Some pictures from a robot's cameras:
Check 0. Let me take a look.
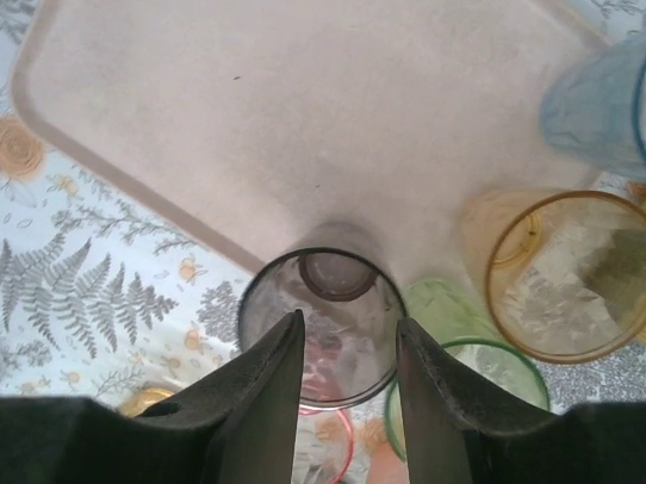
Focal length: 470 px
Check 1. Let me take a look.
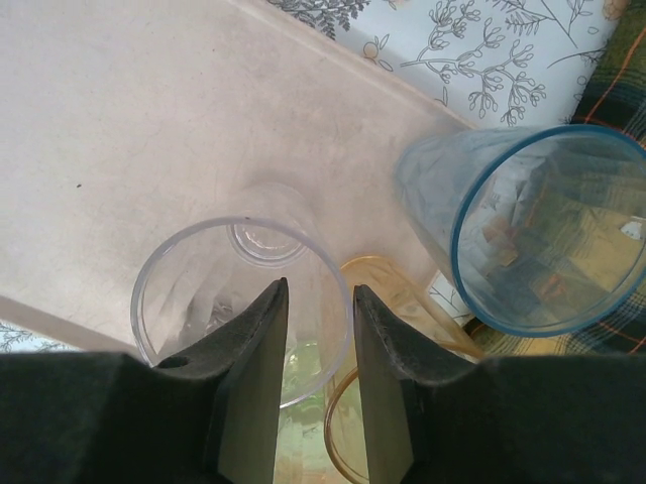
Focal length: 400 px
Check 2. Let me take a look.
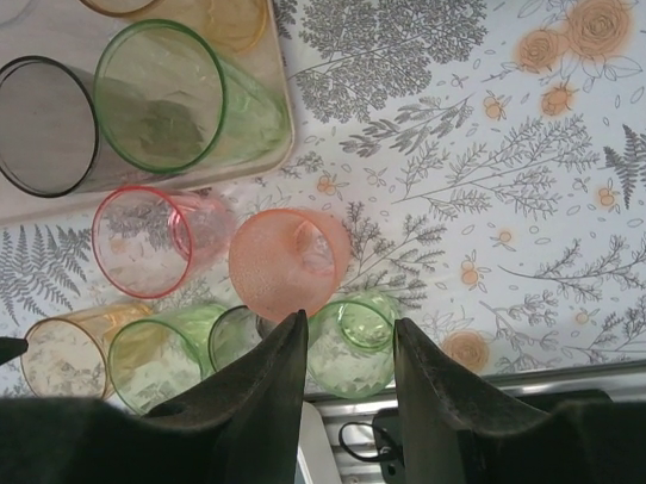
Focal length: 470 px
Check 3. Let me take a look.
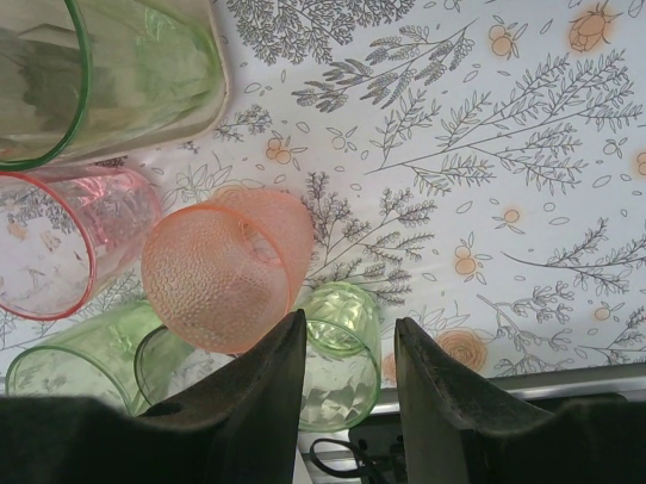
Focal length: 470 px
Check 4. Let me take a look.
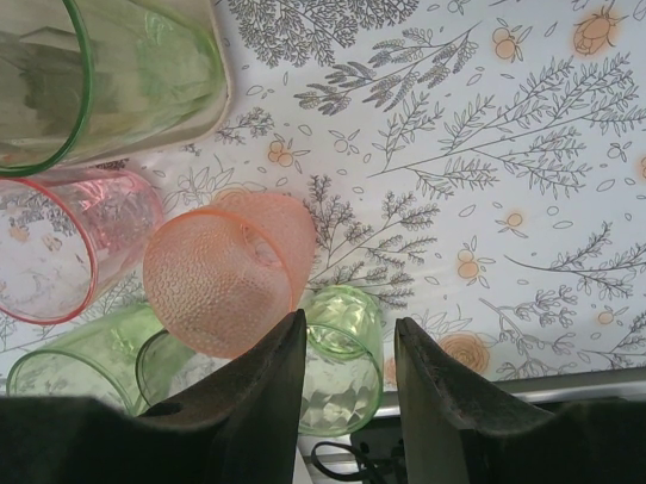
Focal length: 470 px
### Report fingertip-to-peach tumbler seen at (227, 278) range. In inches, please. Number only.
6.3

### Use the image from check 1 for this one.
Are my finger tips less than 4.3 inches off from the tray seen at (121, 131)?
no

